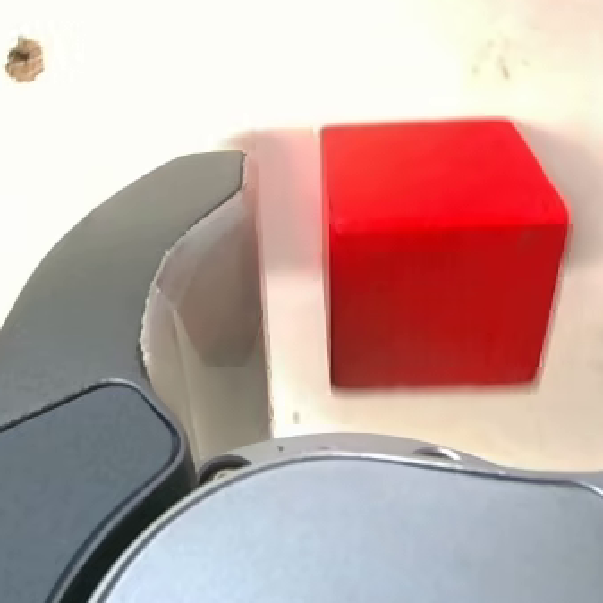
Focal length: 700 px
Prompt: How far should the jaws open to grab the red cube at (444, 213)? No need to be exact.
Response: 4 centimeters

